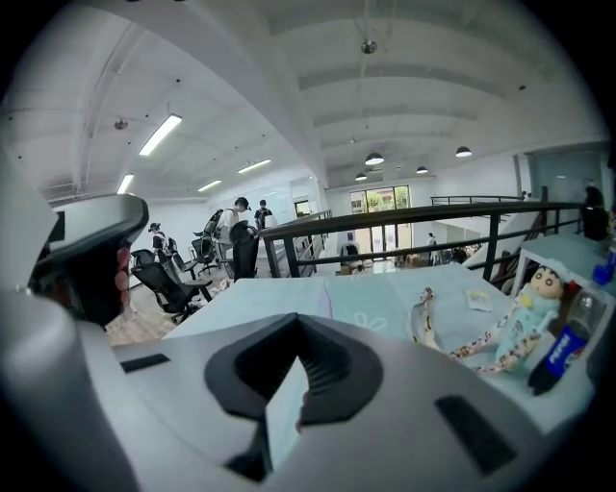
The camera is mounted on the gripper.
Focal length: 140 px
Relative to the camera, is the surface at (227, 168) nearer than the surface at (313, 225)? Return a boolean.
false
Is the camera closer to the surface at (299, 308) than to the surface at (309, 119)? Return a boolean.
true
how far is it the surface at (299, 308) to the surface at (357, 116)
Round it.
approximately 4.8 m
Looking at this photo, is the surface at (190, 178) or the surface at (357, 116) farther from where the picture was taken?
the surface at (190, 178)
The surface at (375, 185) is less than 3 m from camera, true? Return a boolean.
false
